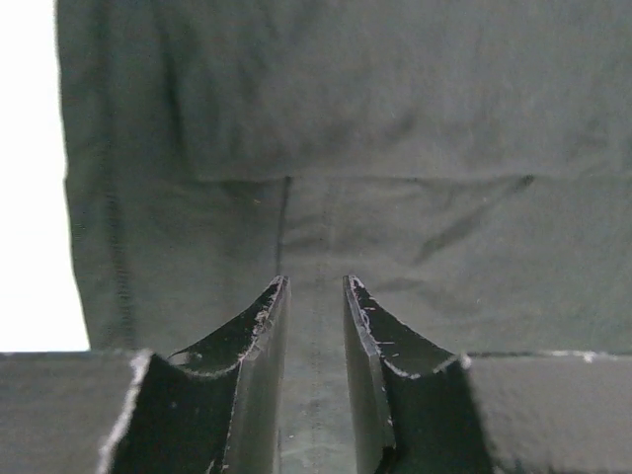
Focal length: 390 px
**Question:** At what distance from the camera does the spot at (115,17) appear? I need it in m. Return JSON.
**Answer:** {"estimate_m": 0.133}

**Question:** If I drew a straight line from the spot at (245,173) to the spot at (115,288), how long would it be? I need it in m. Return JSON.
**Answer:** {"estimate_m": 0.076}

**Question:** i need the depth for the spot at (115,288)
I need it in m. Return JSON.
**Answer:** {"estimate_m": 0.163}

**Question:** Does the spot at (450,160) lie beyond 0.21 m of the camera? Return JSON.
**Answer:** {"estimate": false}

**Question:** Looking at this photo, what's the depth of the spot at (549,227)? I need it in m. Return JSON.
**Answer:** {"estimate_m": 0.186}

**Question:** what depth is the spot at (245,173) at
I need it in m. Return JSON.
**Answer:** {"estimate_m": 0.154}

